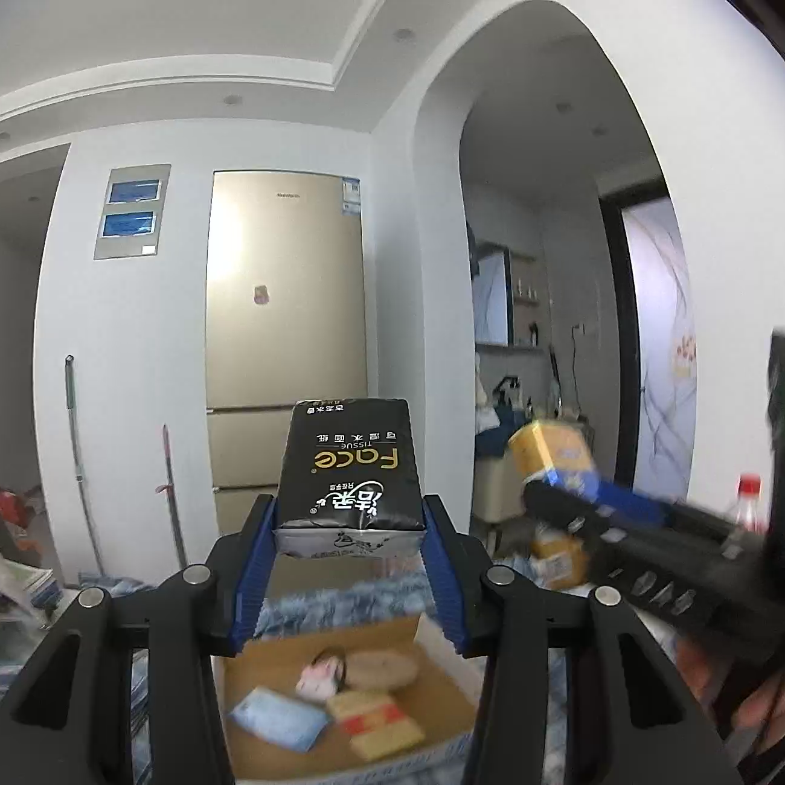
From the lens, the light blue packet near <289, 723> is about 23 cm away.
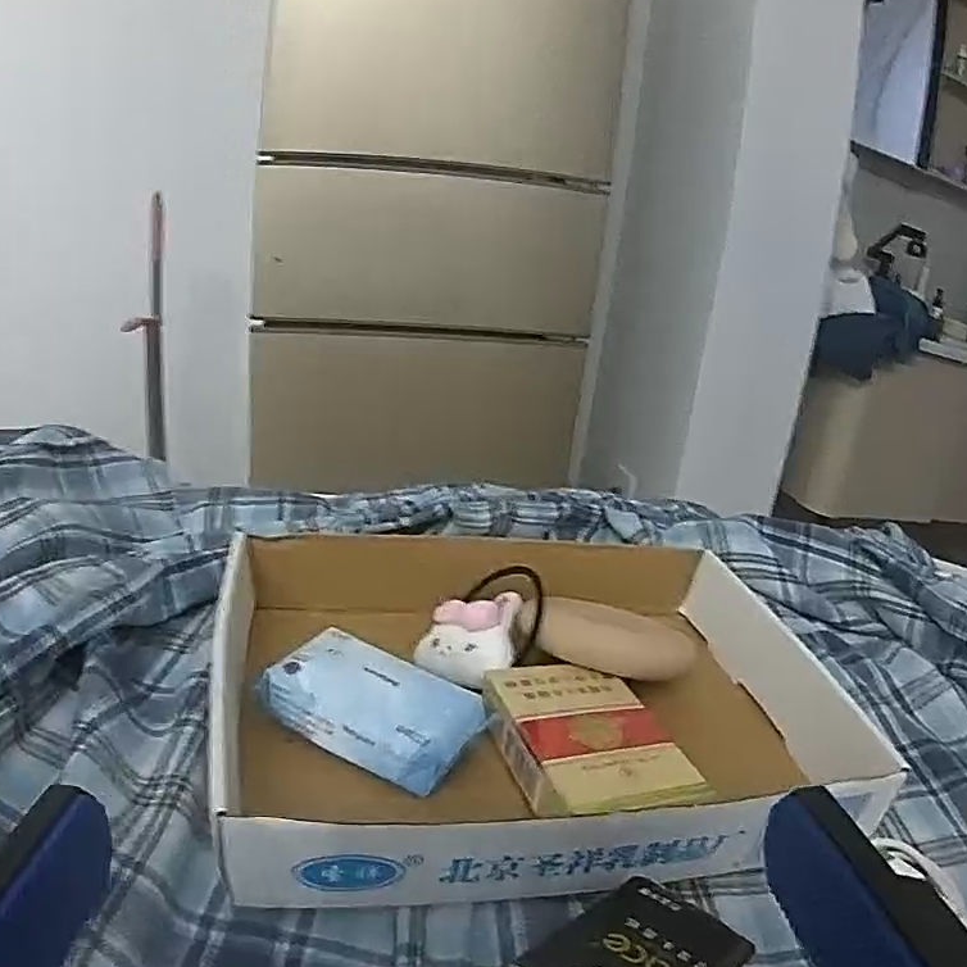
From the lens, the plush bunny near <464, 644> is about 32 cm away.
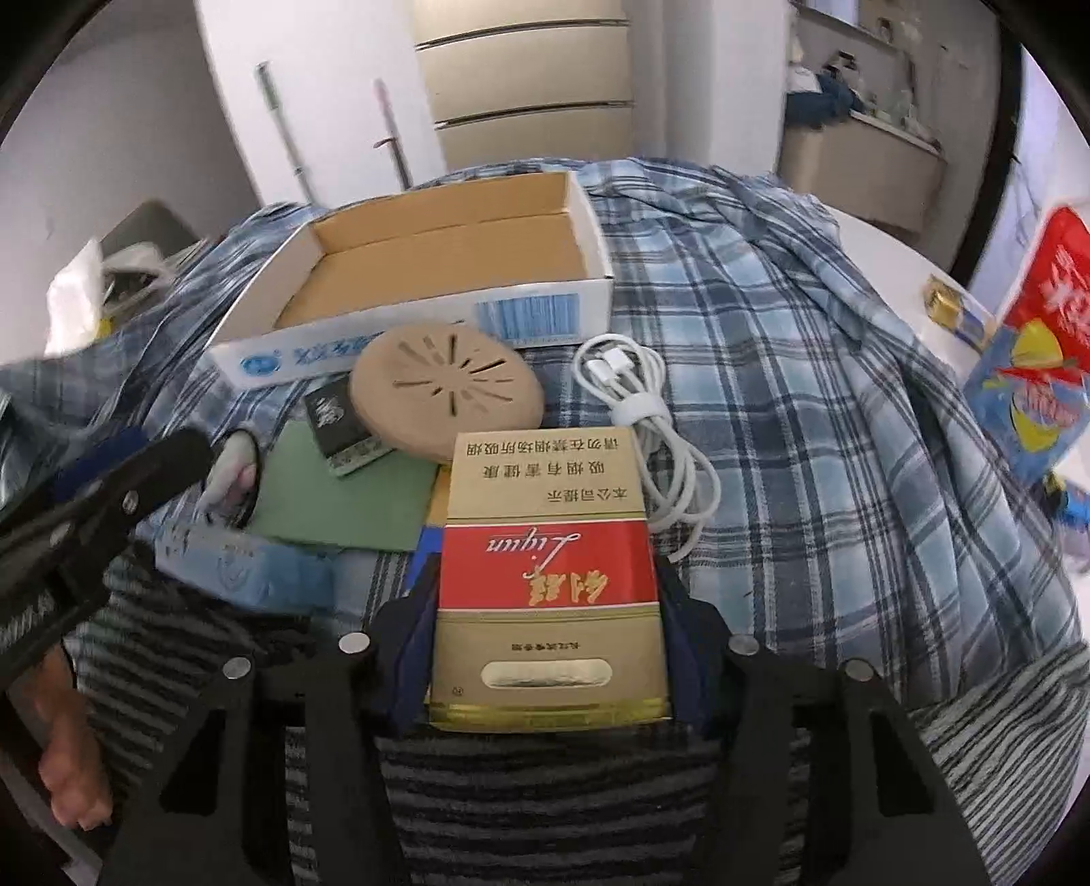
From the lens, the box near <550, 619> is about 9 cm away.
